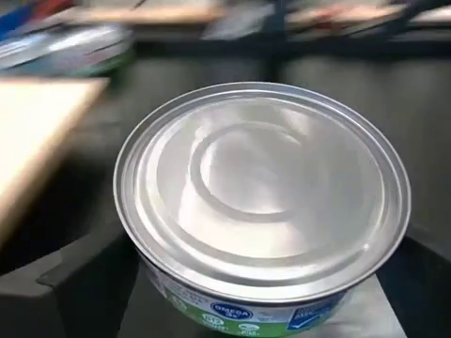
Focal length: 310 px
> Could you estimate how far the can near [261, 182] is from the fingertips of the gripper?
About 29 millimetres from the can near [261, 182].
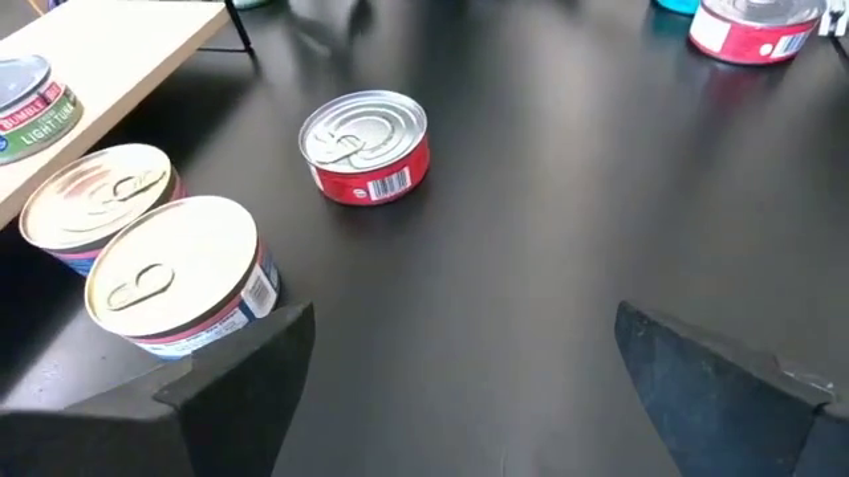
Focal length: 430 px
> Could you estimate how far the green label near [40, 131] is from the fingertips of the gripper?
About 341 millimetres from the green label near [40, 131].
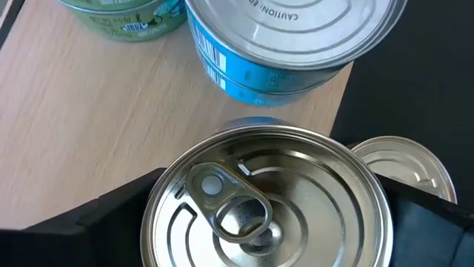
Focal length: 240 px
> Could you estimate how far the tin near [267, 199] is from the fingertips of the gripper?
About 32 millimetres from the tin near [267, 199].
